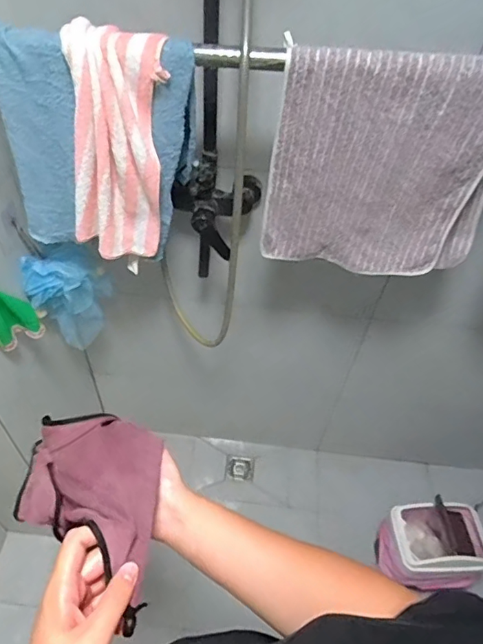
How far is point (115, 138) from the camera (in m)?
0.76
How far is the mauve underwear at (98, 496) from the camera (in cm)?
54.7
